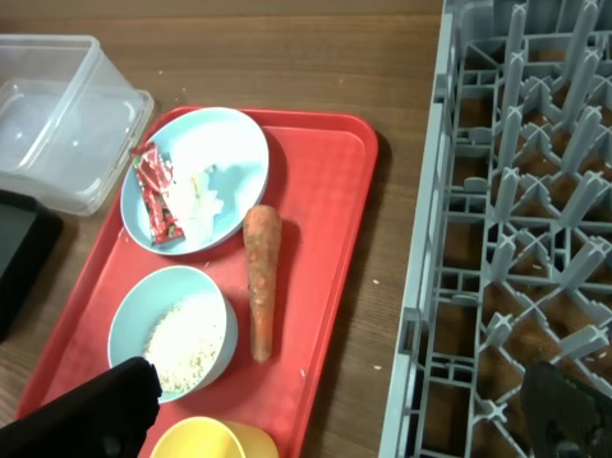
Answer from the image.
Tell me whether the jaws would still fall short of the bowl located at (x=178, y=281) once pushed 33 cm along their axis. no
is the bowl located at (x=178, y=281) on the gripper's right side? no
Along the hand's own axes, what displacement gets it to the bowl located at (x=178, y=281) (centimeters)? left: 15.1 cm, then down: 13.7 cm, then forward: 26.0 cm
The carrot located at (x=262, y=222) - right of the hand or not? no
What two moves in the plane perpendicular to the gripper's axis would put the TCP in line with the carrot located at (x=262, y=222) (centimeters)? left: 7.2 cm, then down: 8.7 cm
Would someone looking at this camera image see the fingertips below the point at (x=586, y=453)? no
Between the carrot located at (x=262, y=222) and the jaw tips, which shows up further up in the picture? the carrot located at (x=262, y=222)
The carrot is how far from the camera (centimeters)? about 39.1 cm
